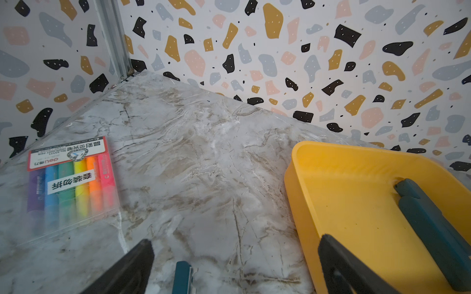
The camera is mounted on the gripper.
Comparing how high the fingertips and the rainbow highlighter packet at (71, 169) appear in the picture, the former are lower.
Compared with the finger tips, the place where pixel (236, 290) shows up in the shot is lower.
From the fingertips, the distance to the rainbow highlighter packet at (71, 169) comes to 0.265 m.
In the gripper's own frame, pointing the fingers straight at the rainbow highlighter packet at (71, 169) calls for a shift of 0.226 m to the left and 0.036 m down.
